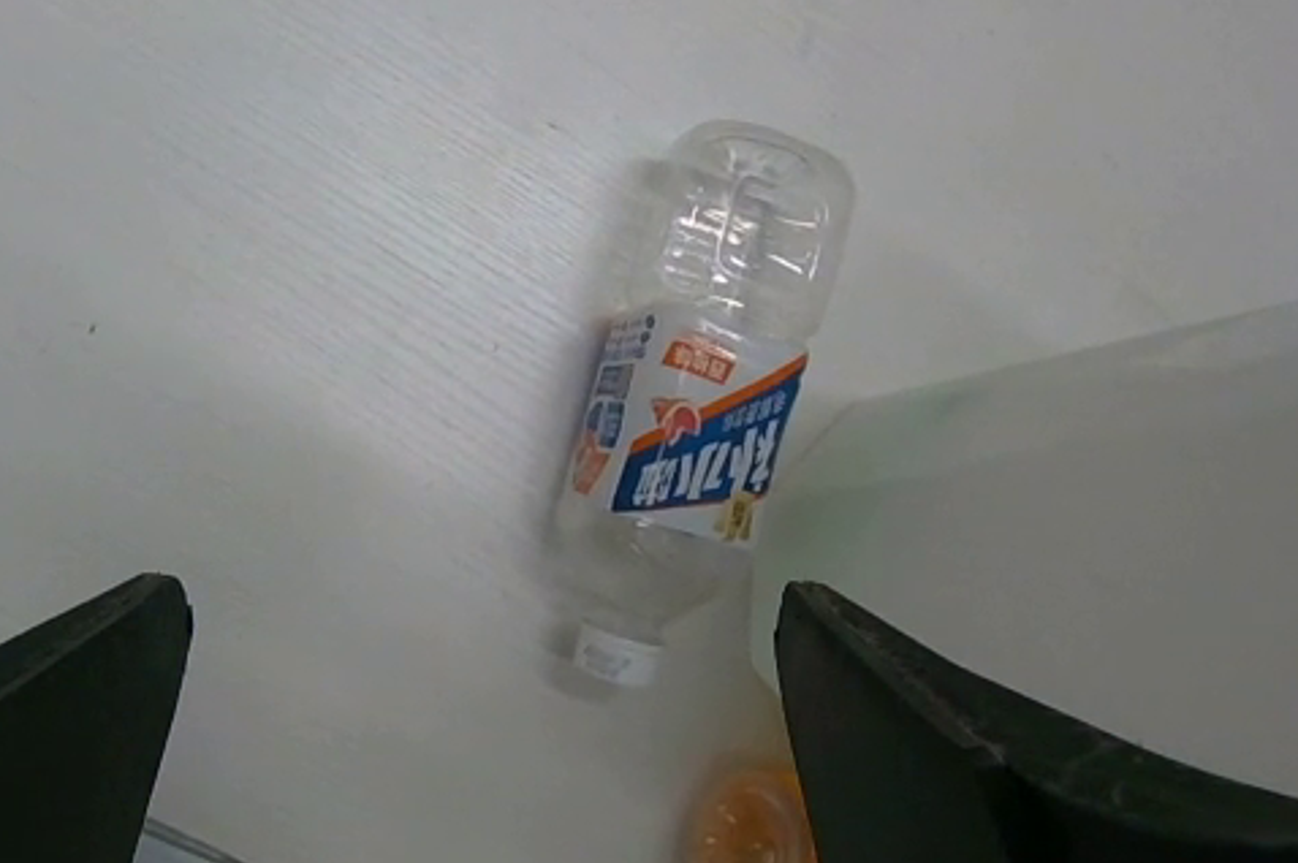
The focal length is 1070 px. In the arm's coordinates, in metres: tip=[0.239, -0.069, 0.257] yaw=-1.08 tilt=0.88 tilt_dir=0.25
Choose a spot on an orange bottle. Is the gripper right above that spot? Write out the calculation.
Orange bottle: at (748, 839)
Going straight down, the gripper lands at: (318, 504)
Gap right in the picture ≈ 0.150 m
Gap up in the picture ≈ -0.124 m
Picture right, in the arm's axes = (cos(yaw), sin(yaw)) = (cos(-1.08), sin(-1.08)) = (0.471, -0.882)
Picture up, in the arm's axes = (-sin(yaw), cos(yaw)) = (0.882, 0.471)
Move = gap right × picture right + gap up × picture up = 0.150 × (0.471, -0.882) + (-0.124) × (0.882, 0.471) = (-0.039, -0.191) m
Goal = tip + move = (0.239, -0.069) + (-0.039, -0.191) = (0.200, -0.260) m
Distance to move = √((-0.039)² + (-0.191)²) = 0.195 m
Lined up (within 0.02 m)? 0.195 ≥ 0.02, so no
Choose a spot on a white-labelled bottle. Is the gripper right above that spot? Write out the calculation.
White-labelled bottle: at (693, 384)
Going straight down, the gripper lands at: (318, 504)
Gap right in the picture ≈ 0.115 m
Gap up in the picture ≈ 0.041 m
Picture right, in the arm's axes = (cos(yaw), sin(yaw)) = (cos(-1.08), sin(-1.08)) = (0.471, -0.882)
Picture up, in the arm's axes = (-sin(yaw), cos(yaw)) = (0.882, 0.471)
Move = gap right × picture right + gap up × picture up = 0.115 × (0.471, -0.882) + 0.041 × (0.882, 0.471) = (0.090, -0.082) m
Goal = tip + move = (0.239, -0.069) + (0.090, -0.082) = (0.329, -0.151) m
Distance to move = √(0.090² + (-0.082)²) = 0.122 m
Lined up (within 0.02 m)? 0.122 ≥ 0.02, so no
